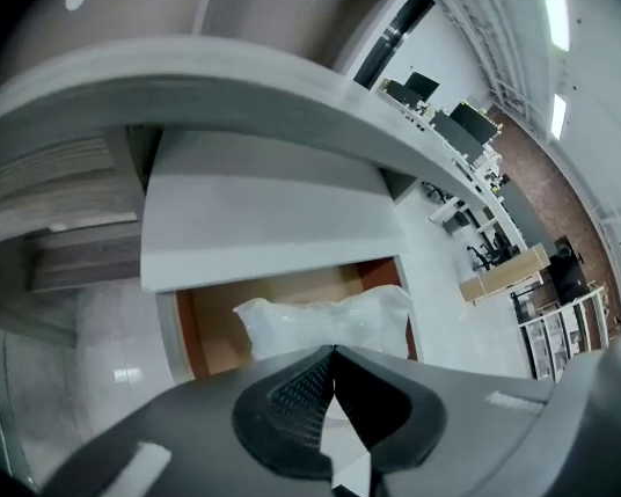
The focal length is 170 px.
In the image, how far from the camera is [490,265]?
1844 mm

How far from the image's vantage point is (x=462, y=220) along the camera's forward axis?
6.006 ft

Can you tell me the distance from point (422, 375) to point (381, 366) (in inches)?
0.81

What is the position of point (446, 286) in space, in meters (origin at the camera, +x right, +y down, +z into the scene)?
(1.270, 0.348, 1.328)

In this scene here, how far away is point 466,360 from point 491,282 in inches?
30.38

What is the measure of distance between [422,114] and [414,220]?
165.2cm

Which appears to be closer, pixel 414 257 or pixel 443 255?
pixel 414 257

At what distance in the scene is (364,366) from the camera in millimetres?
74

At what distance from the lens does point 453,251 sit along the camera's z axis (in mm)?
1761

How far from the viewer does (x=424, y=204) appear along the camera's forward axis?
2.098 metres

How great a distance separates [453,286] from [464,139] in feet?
5.478

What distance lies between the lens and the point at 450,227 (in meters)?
1.942

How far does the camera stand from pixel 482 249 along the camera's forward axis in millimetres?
2468

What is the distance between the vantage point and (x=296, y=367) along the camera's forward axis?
0.078m

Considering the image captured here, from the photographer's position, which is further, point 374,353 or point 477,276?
point 477,276

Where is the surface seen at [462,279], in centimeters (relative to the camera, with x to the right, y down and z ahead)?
(171.8, 33.6, 153.3)

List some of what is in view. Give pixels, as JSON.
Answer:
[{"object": "open desk drawer", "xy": [218, 326]}]

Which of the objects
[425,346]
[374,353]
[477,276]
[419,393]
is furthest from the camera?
[477,276]
